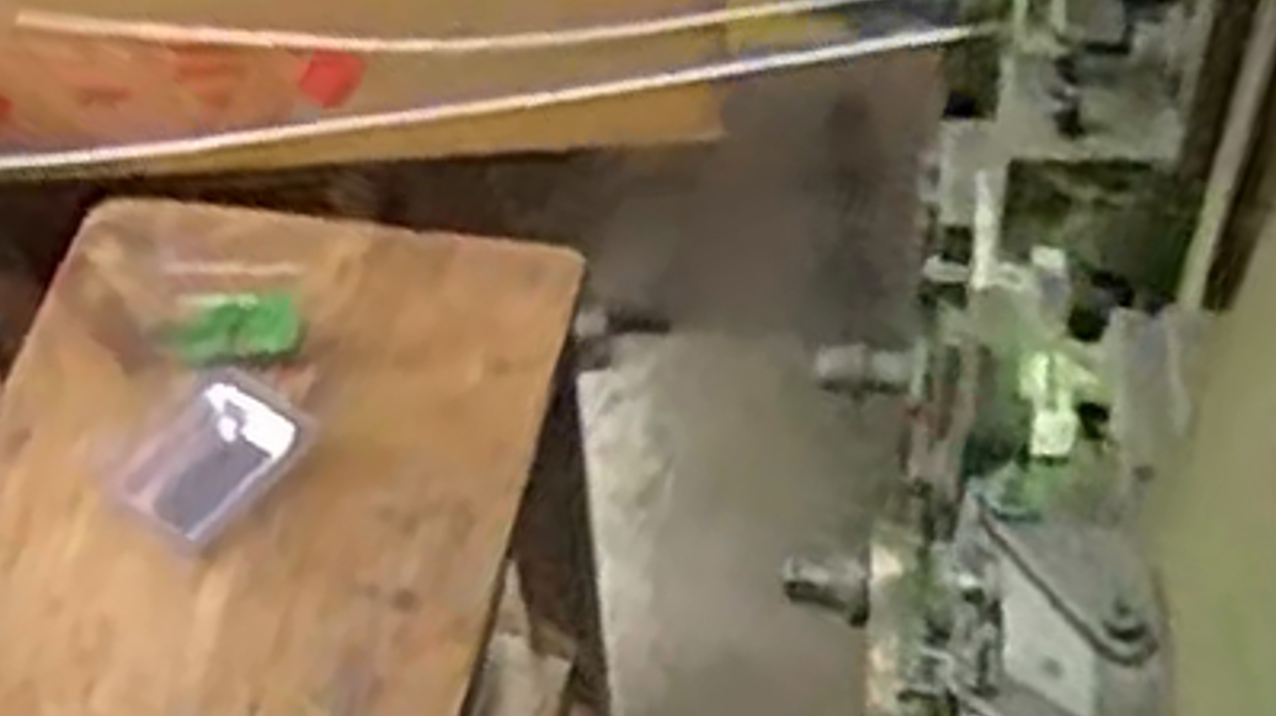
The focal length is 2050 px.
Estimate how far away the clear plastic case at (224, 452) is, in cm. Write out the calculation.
Opposite edges: (270, 385), (149, 531)
Real size ~ 8.4 cm
Apparent size = sqrt((270 - 149)**2 + (531 - 385)**2) = 190 px
Distance from the camera = focal length * real size / apparent size = 2050 * 8.4 / 190 = 90.6 cm
